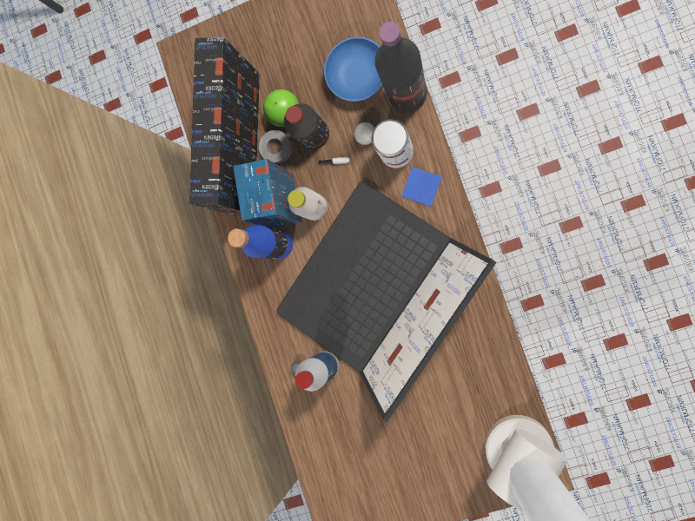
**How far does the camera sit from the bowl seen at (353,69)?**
116.8cm

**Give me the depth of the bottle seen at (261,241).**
102.8cm

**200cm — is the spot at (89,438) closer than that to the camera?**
yes

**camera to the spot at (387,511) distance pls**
113.9cm

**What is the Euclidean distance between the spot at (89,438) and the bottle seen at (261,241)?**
46.1cm

